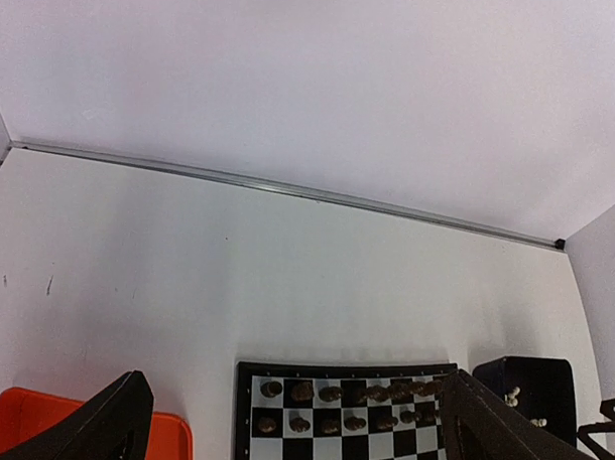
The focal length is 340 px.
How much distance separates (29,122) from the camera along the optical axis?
36.4 cm

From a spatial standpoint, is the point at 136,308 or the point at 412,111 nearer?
the point at 136,308

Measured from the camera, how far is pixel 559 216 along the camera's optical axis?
0.603 meters

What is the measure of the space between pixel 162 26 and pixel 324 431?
449mm

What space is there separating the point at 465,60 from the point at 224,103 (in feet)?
0.934

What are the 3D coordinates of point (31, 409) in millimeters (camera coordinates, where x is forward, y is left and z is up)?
(233, 273, -183)

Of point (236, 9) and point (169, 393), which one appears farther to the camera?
point (169, 393)

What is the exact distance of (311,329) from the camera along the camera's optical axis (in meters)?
0.388

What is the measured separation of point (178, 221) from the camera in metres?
0.403

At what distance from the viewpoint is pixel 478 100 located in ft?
1.224

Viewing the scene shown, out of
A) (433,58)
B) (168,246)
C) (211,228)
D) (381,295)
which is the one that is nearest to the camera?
(433,58)

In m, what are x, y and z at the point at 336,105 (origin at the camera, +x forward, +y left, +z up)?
(0.387, -0.035, 0.147)

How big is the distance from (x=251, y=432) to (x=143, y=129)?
1.258ft

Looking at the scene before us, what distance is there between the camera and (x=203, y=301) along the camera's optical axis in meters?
0.364

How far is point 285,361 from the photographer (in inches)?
14.12

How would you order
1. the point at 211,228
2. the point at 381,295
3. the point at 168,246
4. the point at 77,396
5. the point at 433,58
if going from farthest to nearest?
1. the point at 381,295
2. the point at 211,228
3. the point at 168,246
4. the point at 433,58
5. the point at 77,396

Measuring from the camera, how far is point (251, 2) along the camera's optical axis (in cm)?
27.5

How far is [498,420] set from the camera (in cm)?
6.4

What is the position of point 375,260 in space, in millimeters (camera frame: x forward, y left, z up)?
(467, -94, -42)

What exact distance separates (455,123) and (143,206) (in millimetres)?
415

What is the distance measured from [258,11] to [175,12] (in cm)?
8.3

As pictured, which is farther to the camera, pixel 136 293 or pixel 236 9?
pixel 136 293

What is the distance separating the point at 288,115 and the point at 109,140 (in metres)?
0.254
